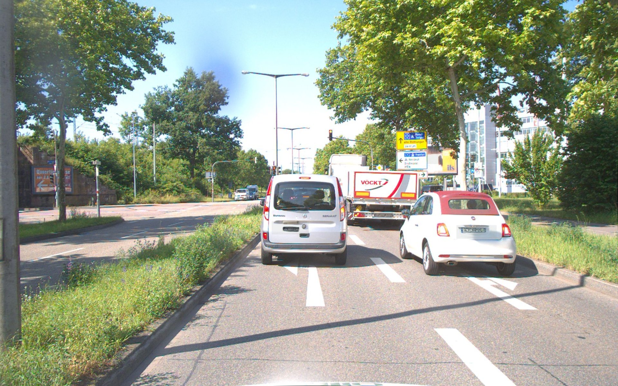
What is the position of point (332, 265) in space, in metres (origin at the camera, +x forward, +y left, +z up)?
(10.38, -0.37, -1.44)

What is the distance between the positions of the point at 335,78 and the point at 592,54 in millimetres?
24989

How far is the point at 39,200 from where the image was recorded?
178ft

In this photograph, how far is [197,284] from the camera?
7415mm

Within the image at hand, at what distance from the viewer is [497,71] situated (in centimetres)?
2241

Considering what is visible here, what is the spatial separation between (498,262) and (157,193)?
58.6m

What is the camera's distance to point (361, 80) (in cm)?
3472

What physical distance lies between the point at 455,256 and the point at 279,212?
332cm

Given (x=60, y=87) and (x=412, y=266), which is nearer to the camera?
(x=412, y=266)

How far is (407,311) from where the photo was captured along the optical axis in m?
6.61

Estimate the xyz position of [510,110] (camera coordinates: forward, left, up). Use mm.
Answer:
(23624, -8944, 3449)

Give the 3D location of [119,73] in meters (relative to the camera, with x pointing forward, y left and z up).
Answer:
(23.73, 8.88, 5.08)

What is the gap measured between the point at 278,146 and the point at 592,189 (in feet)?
77.6

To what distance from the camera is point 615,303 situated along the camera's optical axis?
7016mm

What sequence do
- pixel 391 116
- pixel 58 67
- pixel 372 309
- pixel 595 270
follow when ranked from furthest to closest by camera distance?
pixel 391 116 > pixel 58 67 > pixel 595 270 > pixel 372 309

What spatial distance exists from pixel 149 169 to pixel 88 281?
7293cm

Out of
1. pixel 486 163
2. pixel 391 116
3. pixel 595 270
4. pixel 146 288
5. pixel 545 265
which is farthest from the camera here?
pixel 486 163

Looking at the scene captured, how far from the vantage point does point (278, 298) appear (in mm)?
7389

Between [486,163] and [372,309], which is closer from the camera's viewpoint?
[372,309]

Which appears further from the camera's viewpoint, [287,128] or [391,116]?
[287,128]

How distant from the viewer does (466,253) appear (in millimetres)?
8884

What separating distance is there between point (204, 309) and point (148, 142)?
6887 centimetres

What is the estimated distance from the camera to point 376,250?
512 inches
